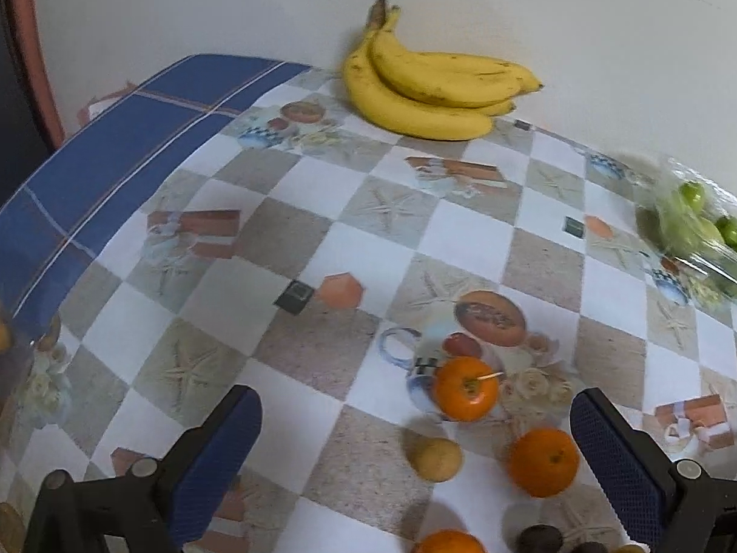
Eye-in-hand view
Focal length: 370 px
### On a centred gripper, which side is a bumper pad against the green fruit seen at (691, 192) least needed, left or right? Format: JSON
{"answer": "left"}

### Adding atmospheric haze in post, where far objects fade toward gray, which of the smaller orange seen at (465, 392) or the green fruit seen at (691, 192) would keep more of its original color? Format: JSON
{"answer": "the smaller orange"}

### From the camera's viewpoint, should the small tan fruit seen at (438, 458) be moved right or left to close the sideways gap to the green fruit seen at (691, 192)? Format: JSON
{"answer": "right"}

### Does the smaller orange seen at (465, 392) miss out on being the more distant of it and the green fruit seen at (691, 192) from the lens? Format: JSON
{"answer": "yes"}

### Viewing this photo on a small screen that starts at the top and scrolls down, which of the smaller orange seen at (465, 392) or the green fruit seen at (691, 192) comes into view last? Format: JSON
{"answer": "the smaller orange"}

